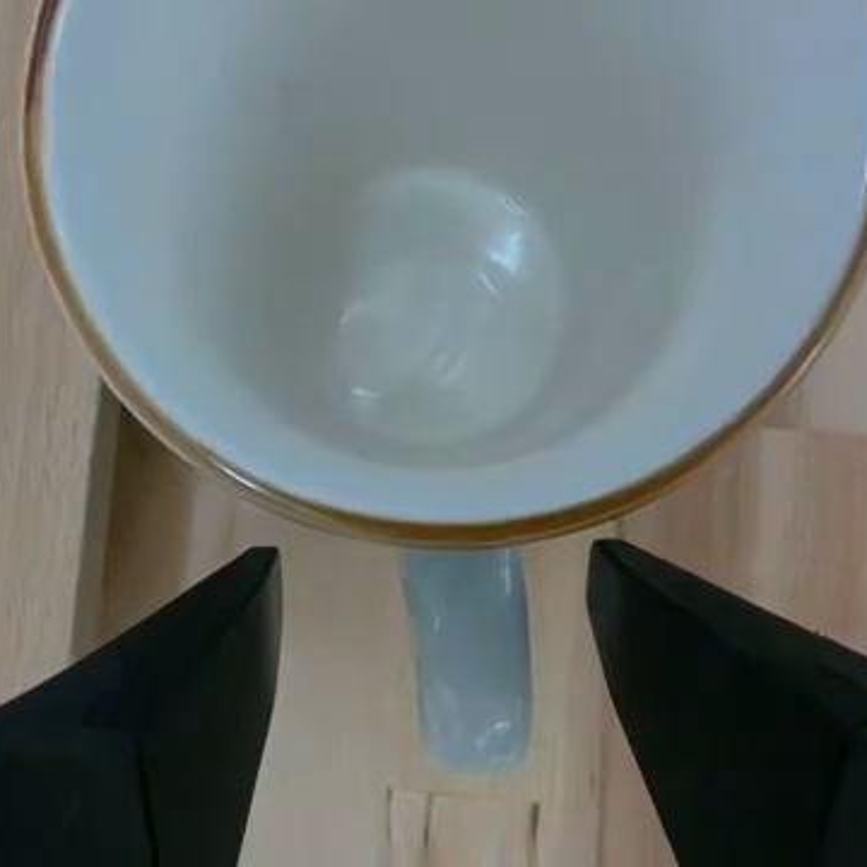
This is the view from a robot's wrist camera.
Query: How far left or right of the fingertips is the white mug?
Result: right: 0.8 centimetres
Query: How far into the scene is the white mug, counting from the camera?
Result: approximately 14.6 centimetres
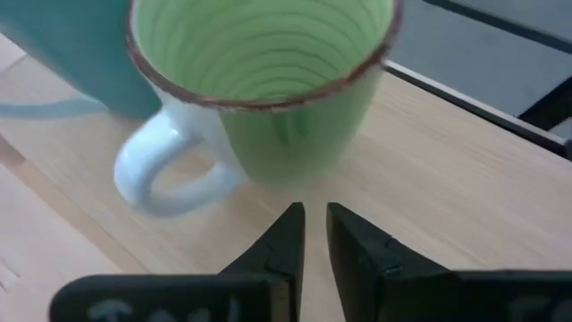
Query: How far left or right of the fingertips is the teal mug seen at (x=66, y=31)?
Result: left: 10.4 centimetres
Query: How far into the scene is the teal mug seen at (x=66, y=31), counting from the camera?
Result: approximately 12.2 centimetres
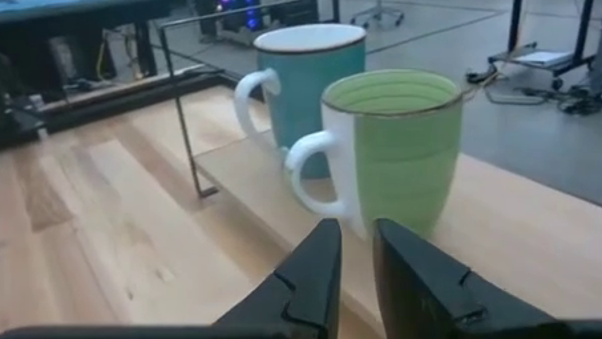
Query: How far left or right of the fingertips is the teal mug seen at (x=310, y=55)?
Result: left: 1.4 centimetres
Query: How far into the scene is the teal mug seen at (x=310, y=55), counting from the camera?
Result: approximately 32.6 centimetres
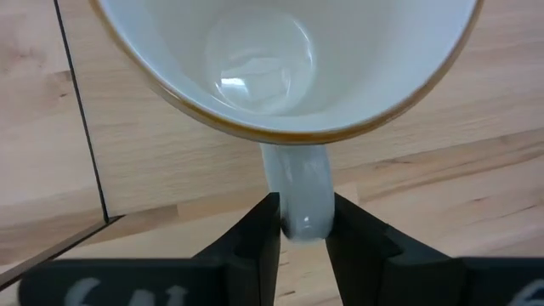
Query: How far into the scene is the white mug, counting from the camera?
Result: approximately 12.0 centimetres
